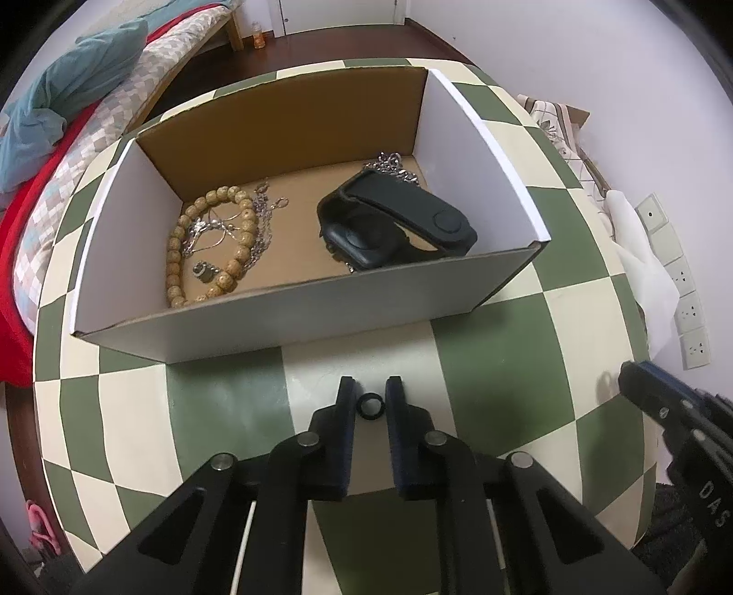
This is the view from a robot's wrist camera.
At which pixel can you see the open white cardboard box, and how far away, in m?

[293, 316], 0.095 metres

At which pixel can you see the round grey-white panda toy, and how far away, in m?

I can't spot any round grey-white panda toy.

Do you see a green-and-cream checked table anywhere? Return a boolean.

true

